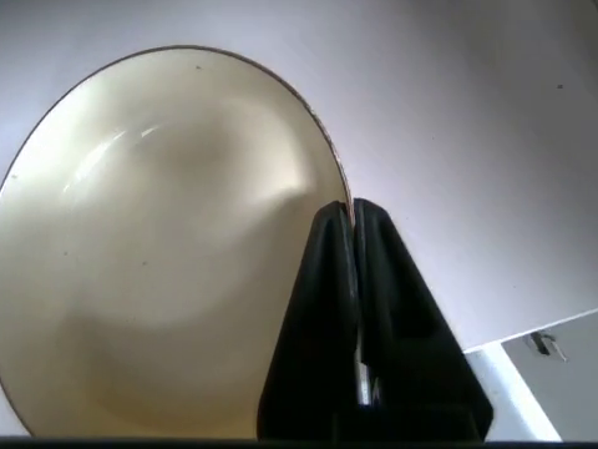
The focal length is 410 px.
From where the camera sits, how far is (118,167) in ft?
0.564

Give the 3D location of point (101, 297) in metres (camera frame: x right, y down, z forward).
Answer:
(-0.080, 0.030, 0.169)

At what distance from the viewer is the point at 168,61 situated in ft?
0.502

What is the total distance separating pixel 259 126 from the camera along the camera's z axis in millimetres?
155

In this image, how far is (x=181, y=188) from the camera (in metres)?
0.168

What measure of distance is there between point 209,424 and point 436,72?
169 mm

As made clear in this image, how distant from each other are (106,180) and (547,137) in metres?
0.181

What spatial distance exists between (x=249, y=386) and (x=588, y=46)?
0.616ft

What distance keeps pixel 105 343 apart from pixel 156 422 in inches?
1.47

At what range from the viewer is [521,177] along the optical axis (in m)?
0.158

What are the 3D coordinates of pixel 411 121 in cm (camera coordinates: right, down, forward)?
(4.9, -4.4, 17.2)

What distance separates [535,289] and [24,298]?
197 mm

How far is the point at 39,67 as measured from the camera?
0.207 m

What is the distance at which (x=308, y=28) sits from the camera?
0.191m

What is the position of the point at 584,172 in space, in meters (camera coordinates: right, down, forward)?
(0.111, -0.020, 0.151)

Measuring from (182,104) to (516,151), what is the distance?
13.5 cm

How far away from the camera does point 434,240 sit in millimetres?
161

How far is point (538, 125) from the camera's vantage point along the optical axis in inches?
6.27
